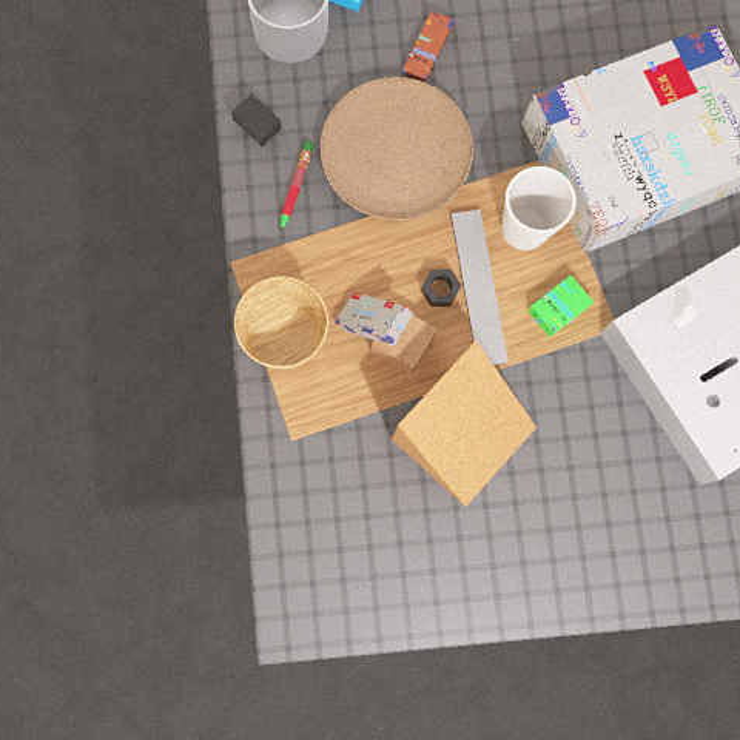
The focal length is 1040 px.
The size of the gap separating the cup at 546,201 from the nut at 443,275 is 7.5cm.
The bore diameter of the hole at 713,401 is 1.5cm.
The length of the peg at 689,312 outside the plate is 3.3cm.
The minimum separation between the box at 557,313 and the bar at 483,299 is 3.4cm.
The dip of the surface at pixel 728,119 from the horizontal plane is 0°.
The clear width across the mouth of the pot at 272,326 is 9.7cm.
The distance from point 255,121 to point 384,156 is 15.7cm.
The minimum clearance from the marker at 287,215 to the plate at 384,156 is 1.2cm.
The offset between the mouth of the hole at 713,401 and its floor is 1.9cm.
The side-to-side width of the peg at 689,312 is 1.5cm.
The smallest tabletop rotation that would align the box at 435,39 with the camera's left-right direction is 65°.
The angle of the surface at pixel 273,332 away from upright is 90°.
